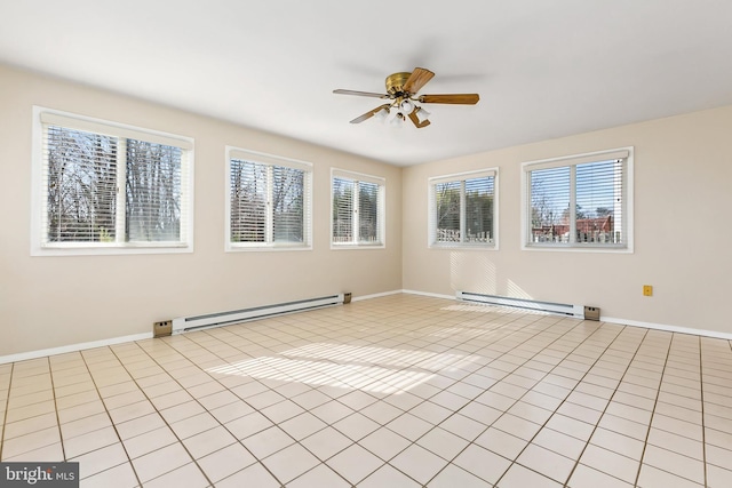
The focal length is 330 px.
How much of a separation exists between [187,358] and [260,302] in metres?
1.68

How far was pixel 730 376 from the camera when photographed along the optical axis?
285cm

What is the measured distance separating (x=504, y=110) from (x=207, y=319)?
4.52 metres

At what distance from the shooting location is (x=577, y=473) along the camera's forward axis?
1.66 metres

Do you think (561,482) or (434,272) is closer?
(561,482)

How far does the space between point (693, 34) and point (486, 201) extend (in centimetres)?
357

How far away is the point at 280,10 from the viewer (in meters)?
2.34

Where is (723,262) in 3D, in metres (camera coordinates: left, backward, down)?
(-4.26, -3.98, 0.22)

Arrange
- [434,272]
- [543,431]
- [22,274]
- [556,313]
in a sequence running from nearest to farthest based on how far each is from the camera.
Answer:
[543,431] < [22,274] < [556,313] < [434,272]

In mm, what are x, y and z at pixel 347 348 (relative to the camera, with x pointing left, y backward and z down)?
(203, -3600, 1122)

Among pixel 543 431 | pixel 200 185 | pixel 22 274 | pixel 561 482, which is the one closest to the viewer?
pixel 561 482

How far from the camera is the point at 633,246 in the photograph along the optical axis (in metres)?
4.53

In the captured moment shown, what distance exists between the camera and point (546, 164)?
17.3 feet

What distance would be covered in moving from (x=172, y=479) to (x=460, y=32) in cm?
334

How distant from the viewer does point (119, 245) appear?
3.70 meters

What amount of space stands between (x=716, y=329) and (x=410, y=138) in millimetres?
4565

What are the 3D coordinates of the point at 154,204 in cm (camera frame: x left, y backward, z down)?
(251, -397, -48)

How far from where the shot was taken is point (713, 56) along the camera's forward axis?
9.39 feet

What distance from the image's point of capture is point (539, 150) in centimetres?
534

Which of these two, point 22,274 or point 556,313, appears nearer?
point 22,274

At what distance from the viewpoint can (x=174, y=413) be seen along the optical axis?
2213 millimetres

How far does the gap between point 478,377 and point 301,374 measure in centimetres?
150

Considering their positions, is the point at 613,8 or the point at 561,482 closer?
the point at 561,482
